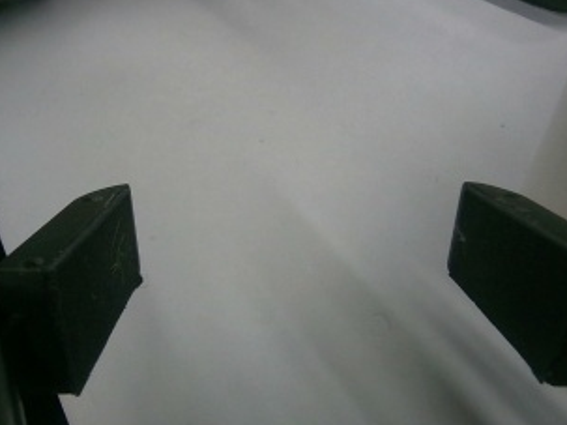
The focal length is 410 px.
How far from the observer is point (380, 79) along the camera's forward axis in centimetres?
18.1

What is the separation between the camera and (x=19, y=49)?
0.870ft

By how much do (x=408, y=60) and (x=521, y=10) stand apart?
5.4 cm

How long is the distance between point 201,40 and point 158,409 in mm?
186

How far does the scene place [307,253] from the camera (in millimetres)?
146

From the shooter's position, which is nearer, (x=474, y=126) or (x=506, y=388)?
(x=506, y=388)

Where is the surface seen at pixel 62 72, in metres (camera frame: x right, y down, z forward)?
(-0.134, -0.085, 0.239)

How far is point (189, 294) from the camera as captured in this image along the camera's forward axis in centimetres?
14.7

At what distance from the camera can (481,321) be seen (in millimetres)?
122

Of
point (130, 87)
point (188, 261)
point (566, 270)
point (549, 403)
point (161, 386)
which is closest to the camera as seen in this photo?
point (566, 270)

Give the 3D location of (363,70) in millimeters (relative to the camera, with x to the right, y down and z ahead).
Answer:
(36, -64, 185)

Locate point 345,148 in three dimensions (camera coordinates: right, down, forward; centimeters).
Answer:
(2.5, -2.6, 16.5)

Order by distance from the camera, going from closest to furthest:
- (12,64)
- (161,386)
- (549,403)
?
1. (549,403)
2. (161,386)
3. (12,64)

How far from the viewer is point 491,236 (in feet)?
0.293

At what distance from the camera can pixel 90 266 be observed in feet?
0.253

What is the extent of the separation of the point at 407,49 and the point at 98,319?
6.71 inches

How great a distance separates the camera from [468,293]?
0.322ft

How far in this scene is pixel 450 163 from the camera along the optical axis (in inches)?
5.97

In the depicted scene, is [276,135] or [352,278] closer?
[352,278]

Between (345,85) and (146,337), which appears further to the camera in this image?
(345,85)

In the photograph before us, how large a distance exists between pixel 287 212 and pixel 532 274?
0.091 meters

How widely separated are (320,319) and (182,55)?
0.541ft

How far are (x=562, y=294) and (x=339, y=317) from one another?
7.0cm
